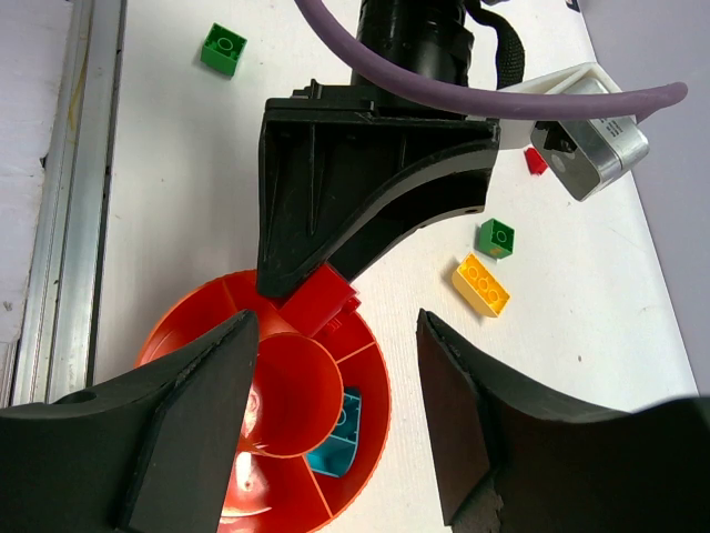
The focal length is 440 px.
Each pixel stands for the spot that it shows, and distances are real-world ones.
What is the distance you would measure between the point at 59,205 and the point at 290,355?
8.39 inches

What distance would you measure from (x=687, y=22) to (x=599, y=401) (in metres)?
0.559

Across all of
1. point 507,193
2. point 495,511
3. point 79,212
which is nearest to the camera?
point 495,511

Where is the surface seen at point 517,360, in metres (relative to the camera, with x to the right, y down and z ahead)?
(0.169, 0.091, 0.452)

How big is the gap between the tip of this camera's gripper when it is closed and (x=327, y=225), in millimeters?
57

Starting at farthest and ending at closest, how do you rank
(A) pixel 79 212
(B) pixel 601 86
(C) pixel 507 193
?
1. (C) pixel 507 193
2. (A) pixel 79 212
3. (B) pixel 601 86

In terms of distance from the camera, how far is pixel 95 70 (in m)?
0.354

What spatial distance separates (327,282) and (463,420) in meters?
0.115

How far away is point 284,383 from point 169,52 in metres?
0.318

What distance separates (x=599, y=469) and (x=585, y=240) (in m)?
0.592

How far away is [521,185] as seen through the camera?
544mm

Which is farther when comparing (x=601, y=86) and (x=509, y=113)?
(x=601, y=86)

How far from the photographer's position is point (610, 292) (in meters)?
0.557

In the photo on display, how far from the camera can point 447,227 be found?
1.529ft

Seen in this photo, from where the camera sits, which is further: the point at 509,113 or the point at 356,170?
the point at 356,170

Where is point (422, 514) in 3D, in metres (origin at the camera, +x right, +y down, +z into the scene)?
(0.055, 0.200, 0.357)

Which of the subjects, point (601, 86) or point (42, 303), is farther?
point (42, 303)

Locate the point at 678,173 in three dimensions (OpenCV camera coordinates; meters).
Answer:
(0.467, -0.143, 0.621)

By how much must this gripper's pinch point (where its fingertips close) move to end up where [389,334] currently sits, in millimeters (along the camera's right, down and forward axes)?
(38, 39, 246)

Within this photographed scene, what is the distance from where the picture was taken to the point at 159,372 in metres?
0.090

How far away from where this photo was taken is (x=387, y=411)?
0.888ft

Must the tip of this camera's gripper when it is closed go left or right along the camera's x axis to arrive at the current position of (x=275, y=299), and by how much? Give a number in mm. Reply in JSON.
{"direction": "left", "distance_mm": 31}

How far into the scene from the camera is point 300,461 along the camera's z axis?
9.35 inches

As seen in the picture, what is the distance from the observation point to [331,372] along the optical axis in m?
0.238

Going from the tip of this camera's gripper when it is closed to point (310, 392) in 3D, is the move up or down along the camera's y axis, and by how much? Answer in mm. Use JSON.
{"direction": "down", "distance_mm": 51}

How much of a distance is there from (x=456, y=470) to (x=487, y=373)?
0.93 inches

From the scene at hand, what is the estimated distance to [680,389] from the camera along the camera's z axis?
0.561 metres
